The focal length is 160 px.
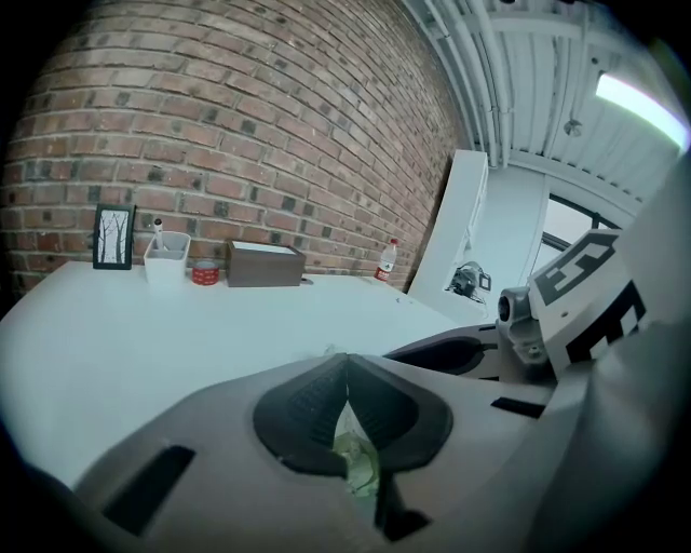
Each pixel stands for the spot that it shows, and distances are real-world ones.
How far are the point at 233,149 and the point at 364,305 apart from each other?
0.58m

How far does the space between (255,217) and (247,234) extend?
55 millimetres

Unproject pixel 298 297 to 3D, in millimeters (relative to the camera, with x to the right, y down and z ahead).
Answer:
(-123, 61, 415)

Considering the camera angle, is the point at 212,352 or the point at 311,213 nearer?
the point at 212,352

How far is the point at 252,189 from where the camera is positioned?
38.7cm

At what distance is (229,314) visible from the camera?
26.0 cm

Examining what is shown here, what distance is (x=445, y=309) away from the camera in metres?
1.11

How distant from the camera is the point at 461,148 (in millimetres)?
1229

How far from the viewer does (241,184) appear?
36.2cm

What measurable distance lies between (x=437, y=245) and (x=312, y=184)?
3.455 feet

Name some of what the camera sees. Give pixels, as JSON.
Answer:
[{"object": "pack", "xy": [355, 459]}]

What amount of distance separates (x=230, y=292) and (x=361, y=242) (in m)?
0.59

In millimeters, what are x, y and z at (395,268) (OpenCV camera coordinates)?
(356, -41, 1129)

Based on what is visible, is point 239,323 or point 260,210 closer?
point 239,323

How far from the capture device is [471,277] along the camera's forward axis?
1.31m

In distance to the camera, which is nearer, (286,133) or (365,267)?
(286,133)

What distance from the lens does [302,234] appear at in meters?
0.56

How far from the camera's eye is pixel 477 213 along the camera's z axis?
1129 millimetres
